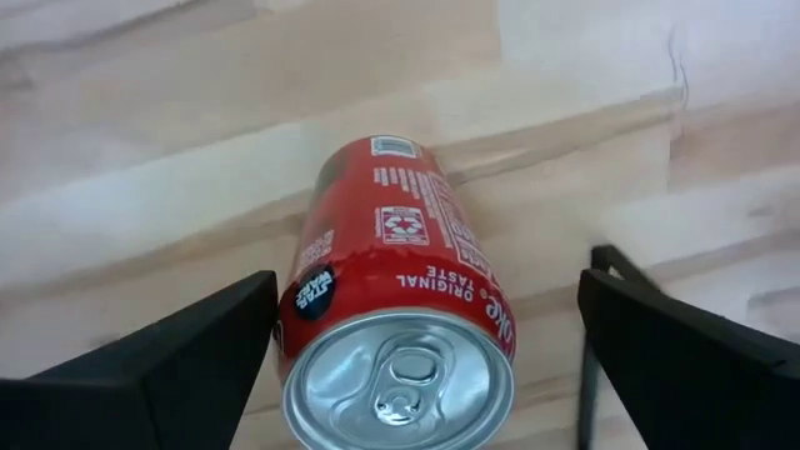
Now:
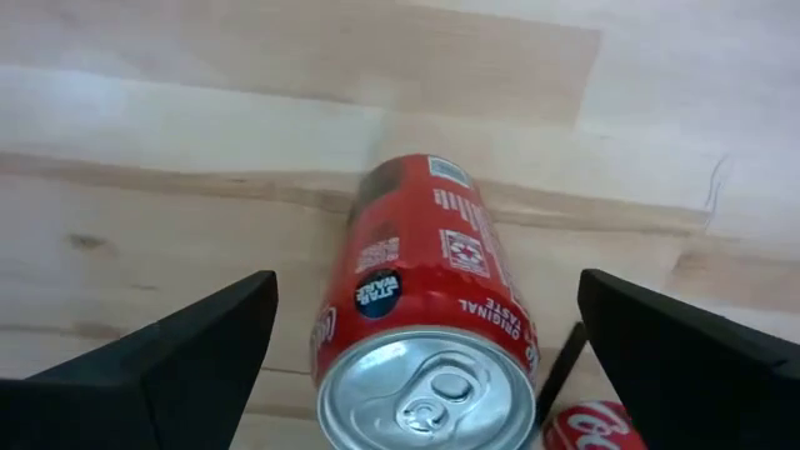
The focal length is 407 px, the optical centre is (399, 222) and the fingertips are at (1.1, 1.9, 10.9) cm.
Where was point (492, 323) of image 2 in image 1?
[438, 291]
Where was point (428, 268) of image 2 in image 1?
[360, 252]
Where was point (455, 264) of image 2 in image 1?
[389, 240]
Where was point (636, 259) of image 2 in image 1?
[626, 164]
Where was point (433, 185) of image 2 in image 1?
[373, 166]
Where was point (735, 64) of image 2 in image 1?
out of view
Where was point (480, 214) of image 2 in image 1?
[427, 180]
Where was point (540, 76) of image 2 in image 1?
[449, 23]
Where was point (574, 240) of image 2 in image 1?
[553, 170]
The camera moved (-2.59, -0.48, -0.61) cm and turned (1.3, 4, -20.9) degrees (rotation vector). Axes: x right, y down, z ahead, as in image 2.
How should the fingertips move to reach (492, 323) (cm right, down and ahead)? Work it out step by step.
Match in image 1: (438, 291)
Lens distortion: small
With the camera's turn undone = (438, 291) rotated by (-1.3, -4, 20.9) degrees = (381, 304)
Disparity in x = 381 - 492 = -111 px
Pixels from centre = 381 - 399 = -18 px
Depth = (focal length * move right - pixels from centre * move ahead) / disparity = (407 * (-2.59) - (-18) * (-0.61)) / (-111) = (-1054.13 - 10.98) / (-111) = -1065.11 / (-111) = 9.6 cm
Right of the camera = (x - centre x) * depth / focal length = (492 - 399) * 9.6 / 407 = 2.2 cm
Down from the camera = (y - centre y) * depth / focal length = (323 - 222) * 9.6 / 407 = 2.4 cm
Offset = (right, down, depth) - fingertips = (2.2, 2.4, 9.6) - (1.1, 1.9, 10.9) = (1.1, 0.5, -1.3) cm
Would the fingertips close on that exact spot? yes
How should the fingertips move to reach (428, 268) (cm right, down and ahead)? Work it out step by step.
Match in image 1: (360, 252)
Lens distortion: small
With the camera's turn undone = (360, 252) rotated by (-1.3, -4, 20.9) degrees = (322, 240)
Disparity in x = 322 - 428 = -106 px
Pixels from centre = 322 - 399 = -77 px
Depth = (focal length * move right - pixels from centre * move ahead) / disparity = (407 * (-2.59) - (-77) * (-0.61)) / (-106) = (-1054.13 - 46.97) / (-106) = -1101.1 / (-106) = 10.4 cm
Right of the camera = (x - centre x) * depth / focal length = (428 - 399) * 10.4 / 407 = 0.7 cm
Down from the camera = (y - centre y) * depth / focal length = (268 - 222) * 10.4 / 407 = 1.2 cm
Offset = (right, down, depth) - fingertips = (0.7, 1.2, 10.4) - (1.1, 1.9, 10.9) = (-0.4, -0.7, -0.5) cm
Would the fingertips close on that exact spot? yes
